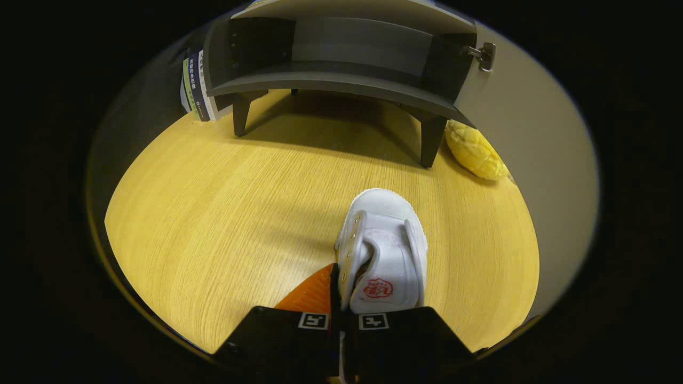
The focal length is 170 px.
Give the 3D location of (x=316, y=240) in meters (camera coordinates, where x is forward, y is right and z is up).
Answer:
(0.163, -0.028, -0.046)

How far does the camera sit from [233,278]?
13.1 cm

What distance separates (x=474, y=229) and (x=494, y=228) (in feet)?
0.157

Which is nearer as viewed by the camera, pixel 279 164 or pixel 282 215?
pixel 282 215

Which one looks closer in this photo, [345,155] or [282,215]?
[282,215]

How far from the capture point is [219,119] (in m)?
0.295

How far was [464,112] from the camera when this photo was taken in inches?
4.56

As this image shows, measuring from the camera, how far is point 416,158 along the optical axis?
0.239 metres

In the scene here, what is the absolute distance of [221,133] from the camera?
0.258 metres

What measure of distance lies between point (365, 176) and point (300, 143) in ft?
0.373

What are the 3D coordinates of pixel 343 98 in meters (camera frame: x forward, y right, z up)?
(0.343, -0.005, 0.267)

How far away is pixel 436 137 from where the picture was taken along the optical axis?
0.612 feet

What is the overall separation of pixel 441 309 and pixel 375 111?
0.387 metres

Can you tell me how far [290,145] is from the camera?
0.236 m

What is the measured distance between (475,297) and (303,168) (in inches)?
11.10

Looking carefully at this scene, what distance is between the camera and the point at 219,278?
127 mm

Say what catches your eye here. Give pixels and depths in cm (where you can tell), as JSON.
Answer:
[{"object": "metal hinge", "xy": [483, 55]}, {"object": "wooden tabletop", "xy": [213, 203], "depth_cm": 17.6}, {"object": "small white shoe", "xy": [387, 234]}, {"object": "dark shoe cabinet", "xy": [331, 83], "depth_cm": 13.6}]

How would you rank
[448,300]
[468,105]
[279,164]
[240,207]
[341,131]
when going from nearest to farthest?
1. [468,105]
2. [448,300]
3. [240,207]
4. [279,164]
5. [341,131]
